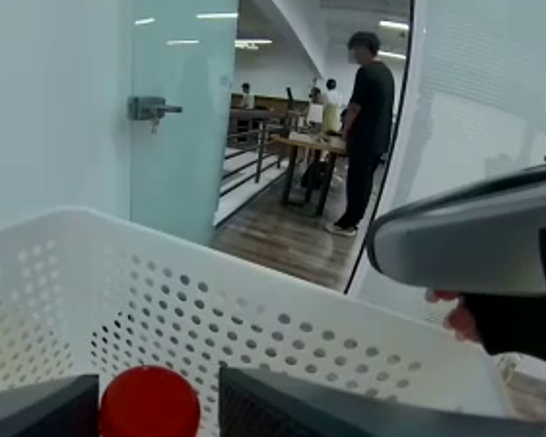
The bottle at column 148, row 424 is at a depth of 7.4 centimeters.
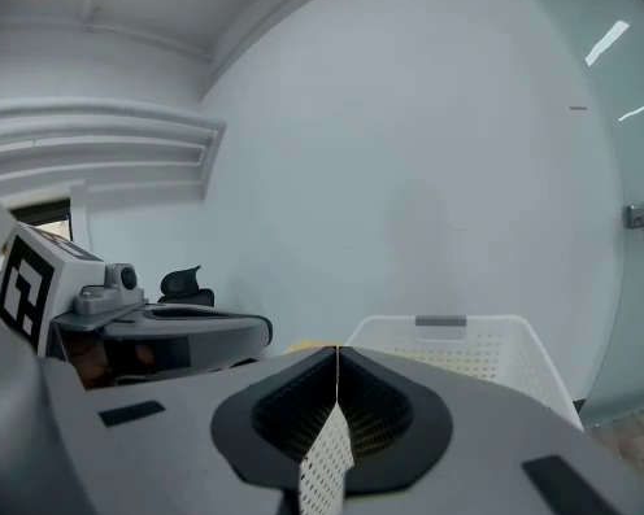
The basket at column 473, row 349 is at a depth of 24.1 centimeters.
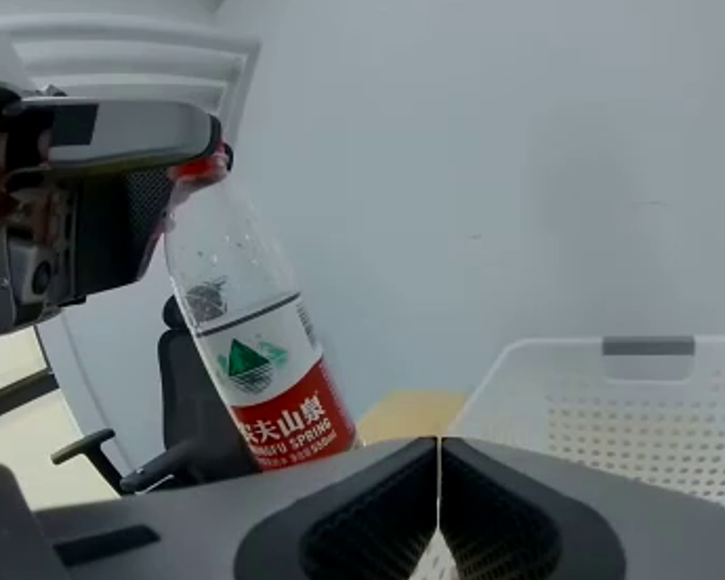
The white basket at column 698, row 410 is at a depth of 16.7 centimeters.
